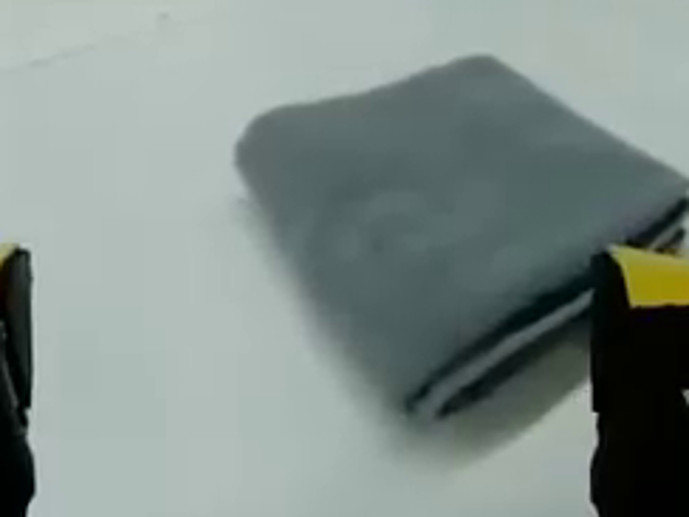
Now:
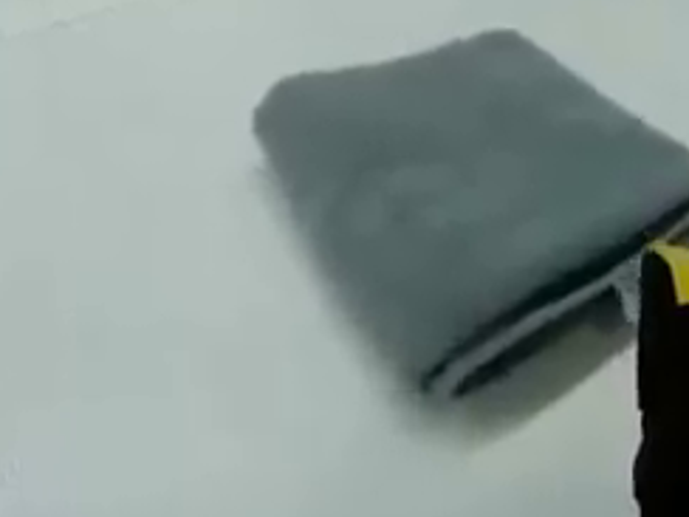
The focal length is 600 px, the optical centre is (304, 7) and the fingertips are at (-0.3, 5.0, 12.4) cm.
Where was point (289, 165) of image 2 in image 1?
[271, 196]
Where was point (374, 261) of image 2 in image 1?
[355, 288]
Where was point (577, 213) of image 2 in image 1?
[555, 235]
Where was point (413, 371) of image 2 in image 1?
[398, 395]
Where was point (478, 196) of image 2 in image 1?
[455, 220]
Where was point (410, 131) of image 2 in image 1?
[388, 159]
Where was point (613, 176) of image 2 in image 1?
[591, 196]
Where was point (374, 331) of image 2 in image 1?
[360, 359]
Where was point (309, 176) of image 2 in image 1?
[290, 207]
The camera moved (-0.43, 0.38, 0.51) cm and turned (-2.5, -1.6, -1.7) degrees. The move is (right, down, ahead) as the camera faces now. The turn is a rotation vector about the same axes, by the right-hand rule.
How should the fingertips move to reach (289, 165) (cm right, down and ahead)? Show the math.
In image 1: (271, 196)
Lens distortion: small
Without the rotation = (271, 196) rotated by (2.5, 1.6, 1.7) degrees = (283, 167)
Shift in x = 283 - 289 = -6 px, too small to triangulate
Depth by eye: about 28.3 cm
Right of the camera = (x - centre x) * depth / focal length = (289 - 304) * 28.3 / 600 = -0.7 cm
Down from the camera = (y - centre y) * depth / focal length = (165 - 7) * 28.3 / 600 = 7.5 cm
Offset = (right, down, depth) - fingertips = (-0.7, 7.5, 28.3) - (-0.3, 5.0, 12.4) = (-0.4, 2.5, 15.9) cm
Between the fingers? no
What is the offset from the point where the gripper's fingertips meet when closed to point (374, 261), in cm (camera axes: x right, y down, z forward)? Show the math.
In image 1: (355, 288)
Lens distortion: too large to triangulate
Depth by eye: about 22.4 cm
Right of the camera: about 2.8 cm
Down from the camera: about 10.1 cm
Offset = (right, down, depth) - fingertips = (2.8, 10.1, 22.4) - (-0.3, 5.0, 12.4) = (3.1, 5.1, 10.0) cm
Between the fingers? no
